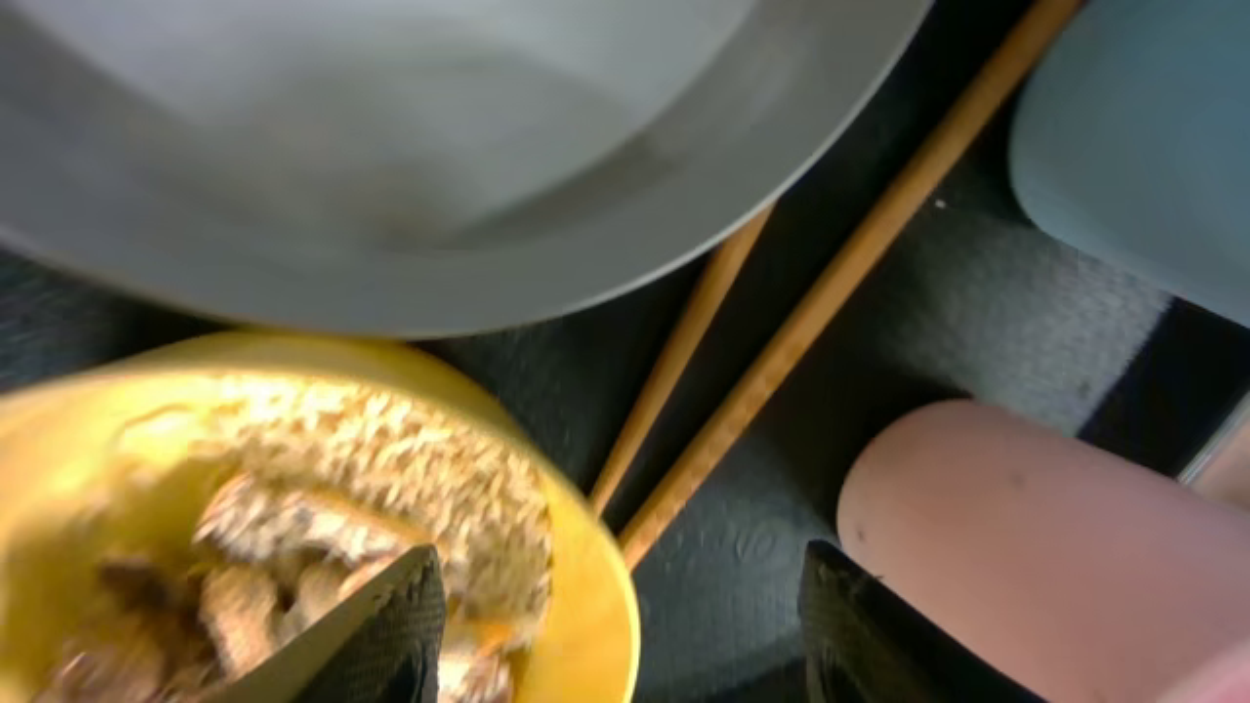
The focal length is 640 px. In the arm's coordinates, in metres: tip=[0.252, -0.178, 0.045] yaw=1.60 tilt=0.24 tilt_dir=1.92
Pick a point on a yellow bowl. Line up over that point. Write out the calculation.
Yellow bowl: at (67, 457)
Where the gripper would land: (568, 413)
Error right in the picture ~ -0.076 m
Error up in the picture ~ 0.019 m (measured in the arm's xy plane; from this camera angle, the point appears below the landing spot)
Picture right, in the arm's axes = (cos(yaw), sin(yaw)) = (cos(1.60), sin(1.60)) = (-0.029, 1.000)
Picture up, in the arm's axes = (-sin(yaw), cos(yaw)) = (-1.000, -0.029)
Move = error right * picture right + error up * picture up = -0.076 * (-0.029, 1.000) + 0.019 * (-1.000, -0.029) = (-0.017, -0.077) m
Goal = tip + move = (0.252, -0.178) + (-0.017, -0.077) = (0.235, -0.255) m
Distance to move = sqrt((-0.017)**2 + (-0.077)**2) = 0.079 m
Lined up to begin with (within 0.02 m)? 0.079 >= 0.02, so no
